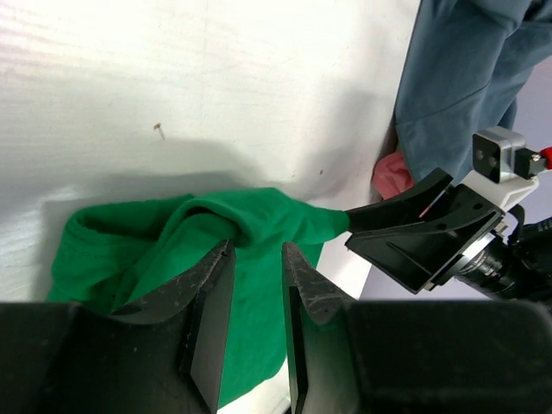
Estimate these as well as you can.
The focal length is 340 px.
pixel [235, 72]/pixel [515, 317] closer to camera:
pixel [515, 317]
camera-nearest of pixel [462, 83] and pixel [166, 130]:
pixel [166, 130]
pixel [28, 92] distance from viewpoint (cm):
11.7
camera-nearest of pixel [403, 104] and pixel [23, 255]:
pixel [23, 255]
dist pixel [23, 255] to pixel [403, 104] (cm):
45.2
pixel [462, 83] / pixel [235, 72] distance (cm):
35.8
